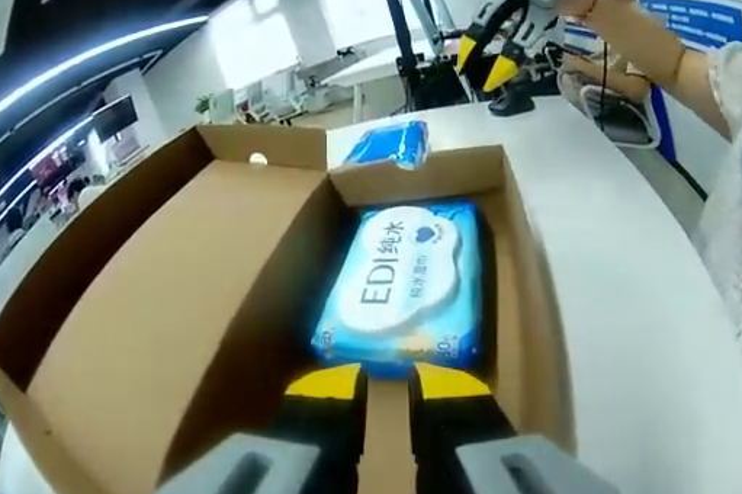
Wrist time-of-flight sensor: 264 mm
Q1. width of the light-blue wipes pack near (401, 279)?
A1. 10.0cm.

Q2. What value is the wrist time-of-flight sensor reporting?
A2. The wrist time-of-flight sensor reports 264 mm.

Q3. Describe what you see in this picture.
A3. A gripper with yellow-tipped jaws is over an open cardboard box holding a blue and white pack, with another blue pack behind it on a white table in an office-like room.

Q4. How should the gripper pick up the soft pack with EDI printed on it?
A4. Grip it gently by its sides and lift it straight up, without squeezing hard enough to burst the wrapper.

